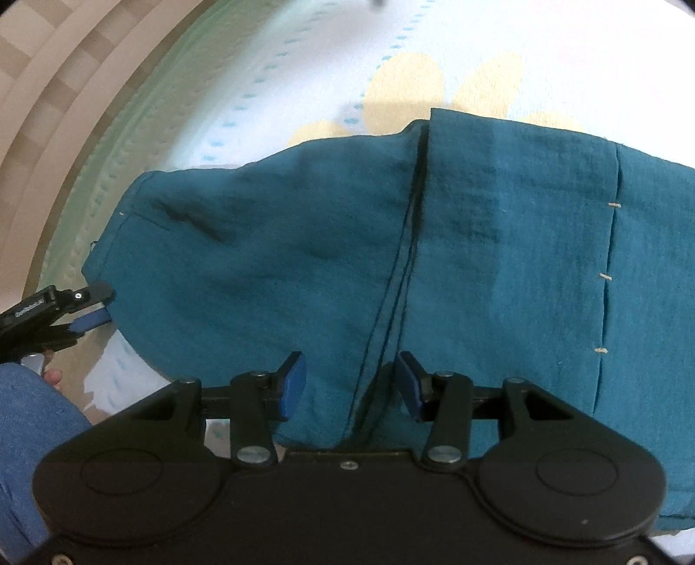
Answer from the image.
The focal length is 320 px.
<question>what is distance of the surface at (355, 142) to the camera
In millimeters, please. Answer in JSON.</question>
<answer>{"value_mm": 195}</answer>
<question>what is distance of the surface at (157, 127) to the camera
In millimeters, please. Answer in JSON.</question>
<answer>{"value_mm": 363}</answer>
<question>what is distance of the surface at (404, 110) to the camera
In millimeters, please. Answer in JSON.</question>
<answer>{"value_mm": 222}</answer>
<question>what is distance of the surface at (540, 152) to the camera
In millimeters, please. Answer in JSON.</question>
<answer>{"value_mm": 152}</answer>
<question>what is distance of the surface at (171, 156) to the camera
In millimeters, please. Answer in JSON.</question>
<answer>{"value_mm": 321}</answer>
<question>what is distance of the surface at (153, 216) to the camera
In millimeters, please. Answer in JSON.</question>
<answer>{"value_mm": 264}</answer>
